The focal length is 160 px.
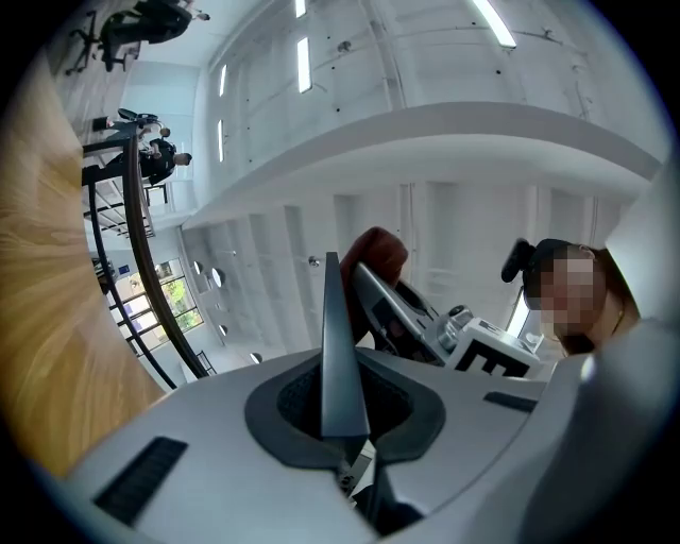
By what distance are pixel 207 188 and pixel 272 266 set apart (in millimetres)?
3416

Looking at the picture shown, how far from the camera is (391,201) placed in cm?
233.2

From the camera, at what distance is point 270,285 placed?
4807 mm

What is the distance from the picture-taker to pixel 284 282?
176.40 inches

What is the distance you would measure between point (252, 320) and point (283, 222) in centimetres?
451.2

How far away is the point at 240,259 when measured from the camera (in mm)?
5151

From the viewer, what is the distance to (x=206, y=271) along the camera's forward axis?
5849mm

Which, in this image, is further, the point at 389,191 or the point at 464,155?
the point at 389,191

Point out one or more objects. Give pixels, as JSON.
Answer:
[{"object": "cloth", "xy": [378, 250]}, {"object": "thin dark slab", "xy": [342, 350]}]

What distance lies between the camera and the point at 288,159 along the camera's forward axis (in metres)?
1.268

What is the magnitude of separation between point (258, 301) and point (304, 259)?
287.9 centimetres

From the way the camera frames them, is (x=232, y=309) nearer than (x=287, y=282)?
No

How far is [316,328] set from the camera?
15.223 ft

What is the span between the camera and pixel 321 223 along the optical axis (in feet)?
10.830

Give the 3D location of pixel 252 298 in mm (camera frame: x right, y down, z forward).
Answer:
(-3234, 1085, 5554)

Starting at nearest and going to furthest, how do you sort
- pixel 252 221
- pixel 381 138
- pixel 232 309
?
pixel 381 138, pixel 252 221, pixel 232 309

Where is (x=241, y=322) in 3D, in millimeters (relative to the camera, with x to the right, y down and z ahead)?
(-4518, 2486, 6641)

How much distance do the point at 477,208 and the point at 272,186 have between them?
8.663 feet
